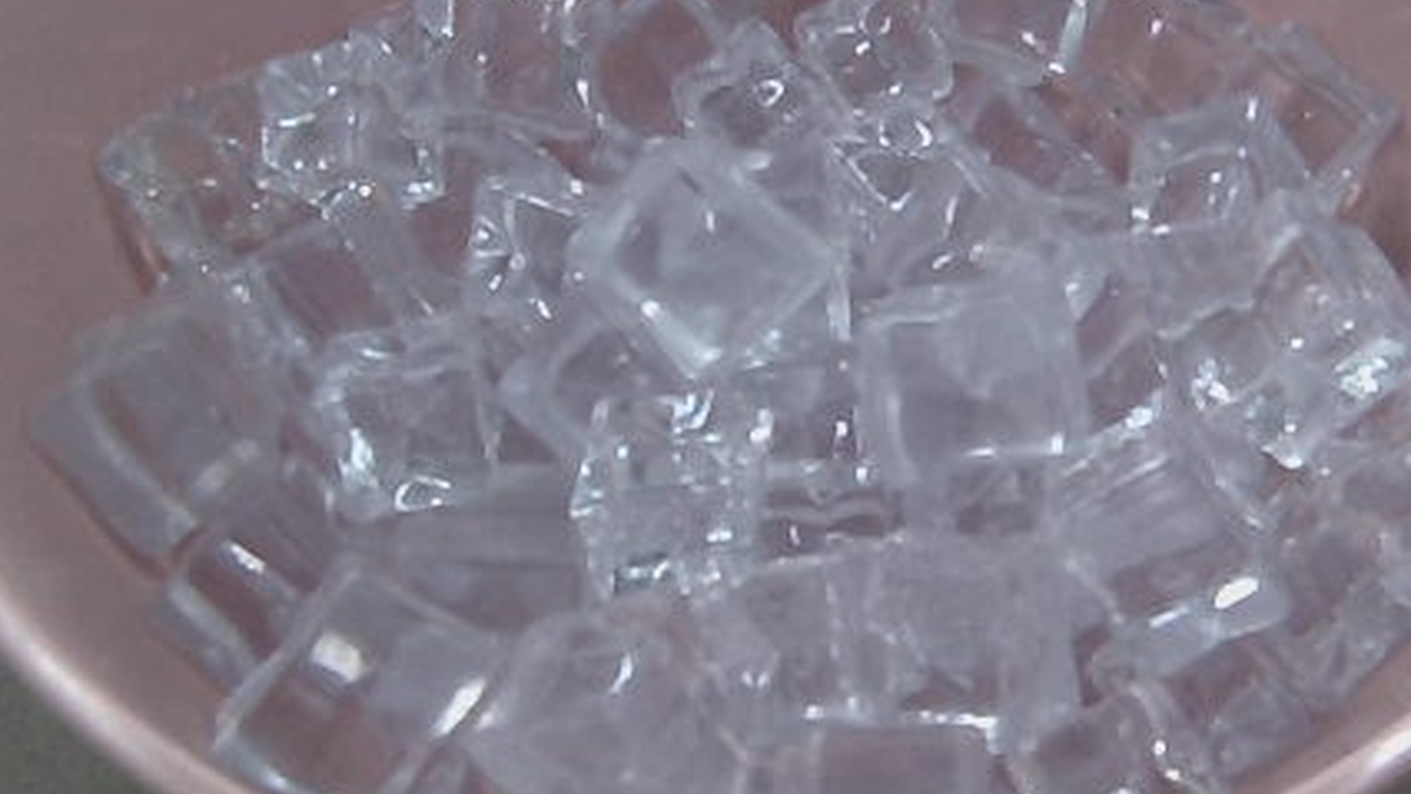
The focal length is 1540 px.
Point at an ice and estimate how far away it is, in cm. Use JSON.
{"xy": [336, 715], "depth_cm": 16.2}
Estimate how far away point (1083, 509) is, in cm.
18.4
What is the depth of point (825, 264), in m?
0.20
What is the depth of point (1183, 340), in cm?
19.7
